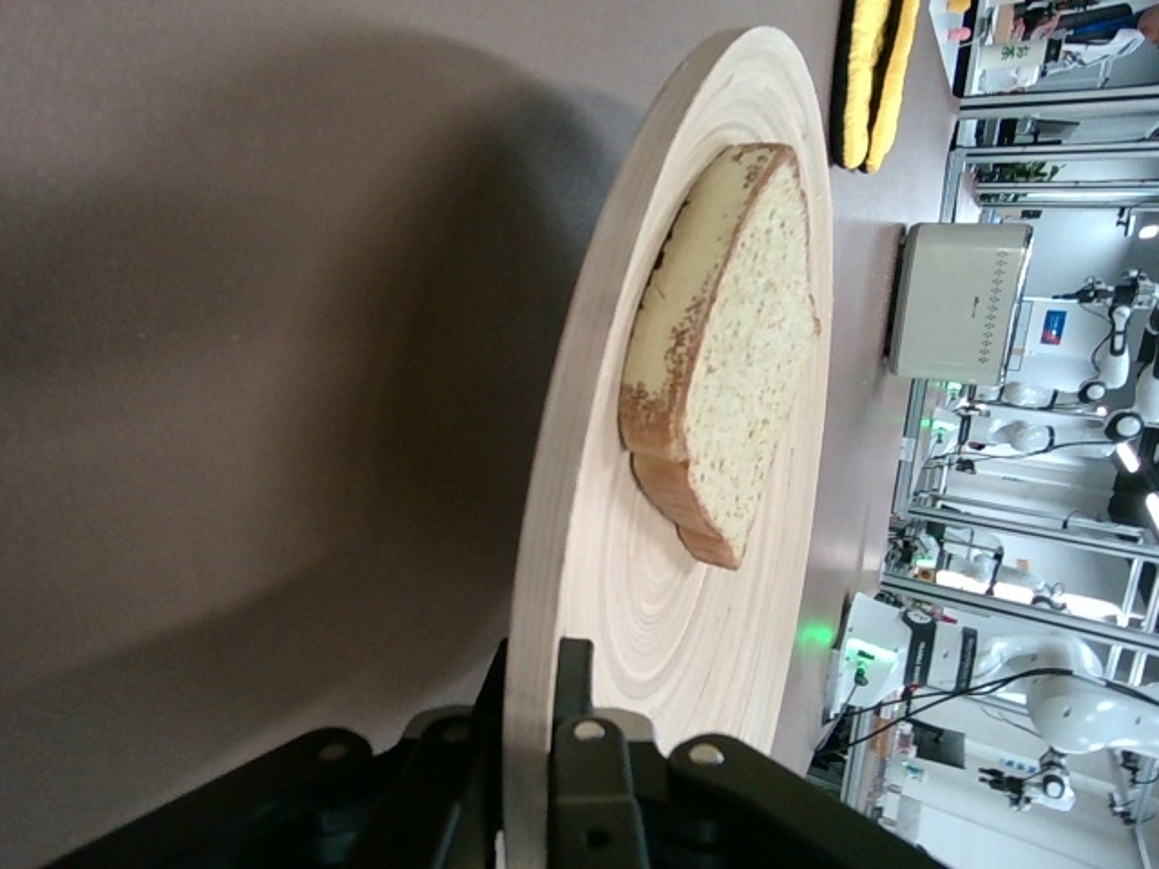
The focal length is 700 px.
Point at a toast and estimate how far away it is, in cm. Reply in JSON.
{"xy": [725, 344], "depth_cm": 18.5}
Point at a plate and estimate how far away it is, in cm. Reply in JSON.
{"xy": [689, 634], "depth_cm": 26.9}
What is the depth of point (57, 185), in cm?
11.6
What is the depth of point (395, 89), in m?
0.17
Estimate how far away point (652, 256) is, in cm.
17.2
